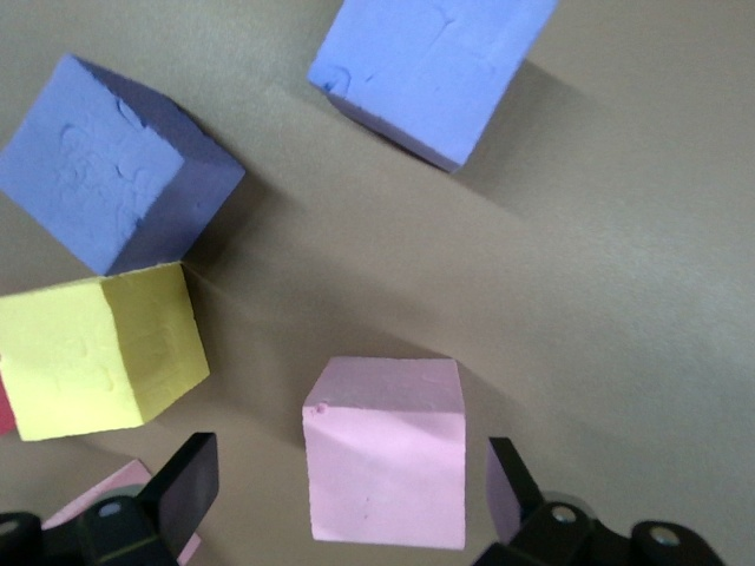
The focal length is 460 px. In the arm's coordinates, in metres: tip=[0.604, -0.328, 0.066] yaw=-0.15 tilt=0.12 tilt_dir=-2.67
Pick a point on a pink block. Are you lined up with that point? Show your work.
Pink block: pixel (385, 455)
Where the gripper would land: (356, 446)
Offset right in the picture ≈ 0.012 m
Offset up in the picture ≈ -0.003 m
Picture right, in the arm's axes = (cos(yaw), sin(yaw)) = (cos(-0.15), sin(-0.15)) = (0.989, -0.149)
Picture up, in the arm's axes = (-sin(yaw), cos(yaw)) = (0.149, 0.989)
Move = offset right × picture right + offset up × picture up = 0.012 × (0.989, -0.149) + (-0.003) × (0.149, 0.989) = (0.011, -0.005) m
Goal = tip + move = (0.604, -0.328) + (0.011, -0.005) = (0.615, -0.333) m
Distance to move = √(0.011² + (-0.005)²) = 0.012 m
Lined up (within 0.02 m)? 0.012 < 0.02, so yes
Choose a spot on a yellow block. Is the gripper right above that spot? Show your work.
Yellow block: pixel (100, 353)
Where the gripper would land: (356, 446)
Offset right in the picture ≈ -0.104 m
Offset up in the picture ≈ 0.035 m
Picture right, in the arm's axes = (cos(yaw), sin(yaw)) = (cos(-0.15), sin(-0.15)) = (0.989, -0.149)
Picture up, in the arm's axes = (-sin(yaw), cos(yaw)) = (0.149, 0.989)
Move = offset right × picture right + offset up × picture up = -0.104 × (0.989, -0.149) + 0.035 × (0.149, 0.989) = (-0.098, 0.050) m
Goal = tip + move = (0.604, -0.328) + (-0.098, 0.050) = (0.506, -0.278) m
Distance to move = √((-0.098)² + 0.050²) = 0.110 m
Lined up (within 0.02 m)? 0.110 ≥ 0.02, so no
